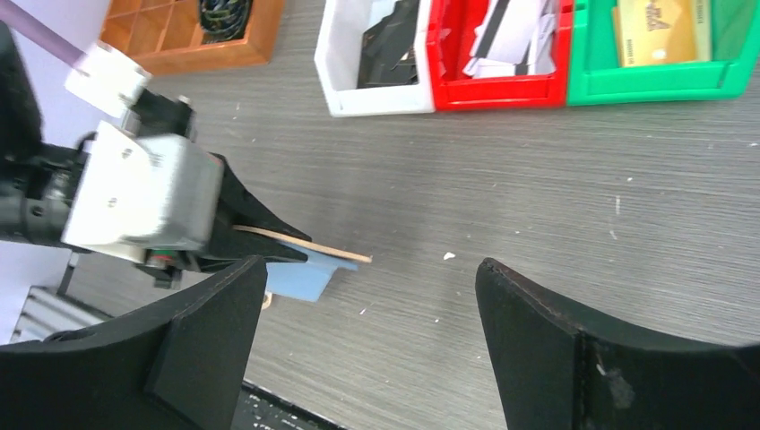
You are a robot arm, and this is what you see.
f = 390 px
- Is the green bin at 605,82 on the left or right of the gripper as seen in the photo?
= right
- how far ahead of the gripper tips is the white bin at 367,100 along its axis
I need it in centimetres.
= 27.8
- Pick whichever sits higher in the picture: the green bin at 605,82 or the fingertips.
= the green bin at 605,82
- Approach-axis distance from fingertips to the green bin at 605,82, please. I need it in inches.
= 8.2
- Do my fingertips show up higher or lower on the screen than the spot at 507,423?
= higher
